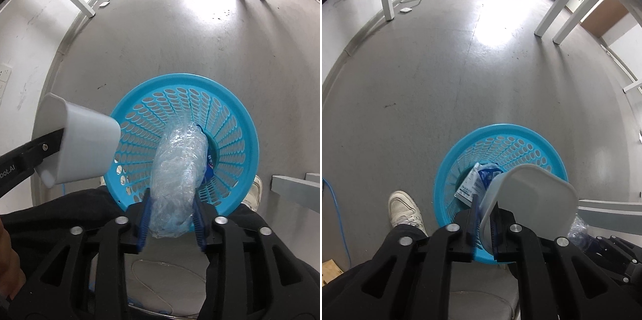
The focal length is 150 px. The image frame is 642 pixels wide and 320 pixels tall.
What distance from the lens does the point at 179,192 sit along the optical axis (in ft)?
0.352

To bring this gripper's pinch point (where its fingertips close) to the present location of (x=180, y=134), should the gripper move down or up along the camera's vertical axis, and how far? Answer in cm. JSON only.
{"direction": "up", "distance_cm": 5.8}

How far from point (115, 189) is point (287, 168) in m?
0.517

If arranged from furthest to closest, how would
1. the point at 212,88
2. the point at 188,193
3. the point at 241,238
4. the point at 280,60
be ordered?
1. the point at 280,60
2. the point at 212,88
3. the point at 188,193
4. the point at 241,238

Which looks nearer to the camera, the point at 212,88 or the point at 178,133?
the point at 178,133

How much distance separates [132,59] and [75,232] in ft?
2.183

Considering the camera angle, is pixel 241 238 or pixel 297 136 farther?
pixel 297 136

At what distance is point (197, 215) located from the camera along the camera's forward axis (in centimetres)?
8.8

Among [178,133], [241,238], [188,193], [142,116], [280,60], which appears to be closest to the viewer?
[241,238]

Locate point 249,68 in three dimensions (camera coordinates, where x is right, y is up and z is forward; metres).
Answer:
(0.323, 0.333, 0.405)

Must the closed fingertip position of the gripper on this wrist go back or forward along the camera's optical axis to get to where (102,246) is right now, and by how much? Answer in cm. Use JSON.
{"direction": "back", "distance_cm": 7.1}

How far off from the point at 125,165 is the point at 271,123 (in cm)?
46.7

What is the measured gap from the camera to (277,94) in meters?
0.379

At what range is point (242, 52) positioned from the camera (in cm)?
40.8

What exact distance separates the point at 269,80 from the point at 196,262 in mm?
735

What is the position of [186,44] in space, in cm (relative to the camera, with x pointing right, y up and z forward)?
(9.9, 46.7, 47.1)

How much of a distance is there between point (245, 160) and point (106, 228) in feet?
0.714

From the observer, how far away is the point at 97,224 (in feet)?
0.899

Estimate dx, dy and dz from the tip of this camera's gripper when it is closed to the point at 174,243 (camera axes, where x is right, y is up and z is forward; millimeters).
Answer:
(36, -272, 357)

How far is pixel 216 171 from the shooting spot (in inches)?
15.70

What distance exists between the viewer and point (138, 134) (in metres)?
0.342

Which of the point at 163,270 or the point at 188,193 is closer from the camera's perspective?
the point at 188,193

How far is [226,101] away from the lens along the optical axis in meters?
0.208

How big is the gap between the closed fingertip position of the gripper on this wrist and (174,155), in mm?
37

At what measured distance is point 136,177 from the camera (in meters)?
0.339

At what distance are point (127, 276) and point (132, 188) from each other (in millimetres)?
549

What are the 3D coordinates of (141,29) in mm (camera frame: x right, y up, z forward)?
(-103, 630, 529)
